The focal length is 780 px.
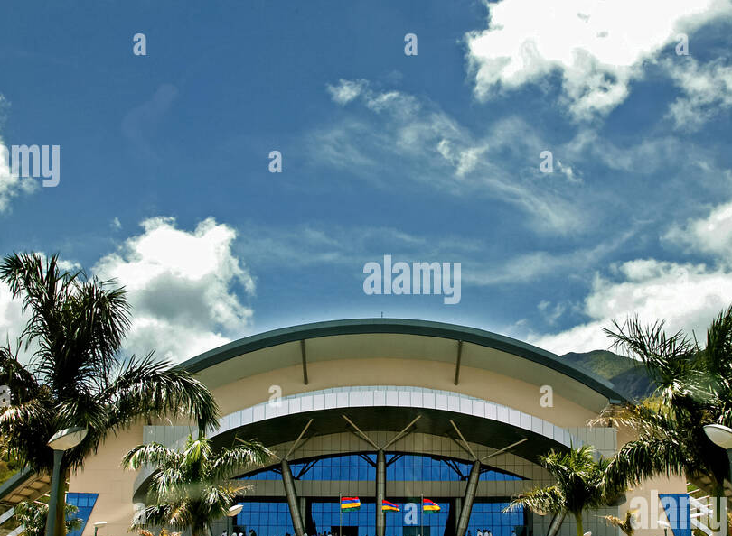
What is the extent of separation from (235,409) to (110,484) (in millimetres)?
9322

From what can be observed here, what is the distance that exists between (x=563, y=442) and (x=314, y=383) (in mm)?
17965

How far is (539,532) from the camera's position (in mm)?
58774

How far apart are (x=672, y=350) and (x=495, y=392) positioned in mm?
40895

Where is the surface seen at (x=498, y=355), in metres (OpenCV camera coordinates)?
(9.22, 6.15, 53.43)

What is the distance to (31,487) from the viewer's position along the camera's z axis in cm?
5198

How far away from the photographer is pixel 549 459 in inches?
946

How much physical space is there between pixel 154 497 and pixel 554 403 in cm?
3714

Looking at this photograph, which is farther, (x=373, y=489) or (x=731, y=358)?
(x=373, y=489)

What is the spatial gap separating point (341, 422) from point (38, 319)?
4467 cm

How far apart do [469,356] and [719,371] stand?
40426mm

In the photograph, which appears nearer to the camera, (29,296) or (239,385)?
(29,296)

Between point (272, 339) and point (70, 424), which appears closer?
point (70, 424)

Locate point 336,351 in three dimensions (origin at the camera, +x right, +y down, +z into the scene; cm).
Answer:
(-204, 595, 5494)

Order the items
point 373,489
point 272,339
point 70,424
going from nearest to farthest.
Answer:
point 70,424 → point 272,339 → point 373,489

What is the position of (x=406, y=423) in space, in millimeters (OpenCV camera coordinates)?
(3025, 11707, 57617)

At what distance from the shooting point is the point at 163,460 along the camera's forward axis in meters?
21.4

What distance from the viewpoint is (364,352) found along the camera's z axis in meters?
55.3

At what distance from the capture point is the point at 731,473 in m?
10.9

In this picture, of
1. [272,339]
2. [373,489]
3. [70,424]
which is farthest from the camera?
[373,489]

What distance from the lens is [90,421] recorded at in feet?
46.6

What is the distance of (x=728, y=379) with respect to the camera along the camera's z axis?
14163 millimetres

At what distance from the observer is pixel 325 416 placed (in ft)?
182
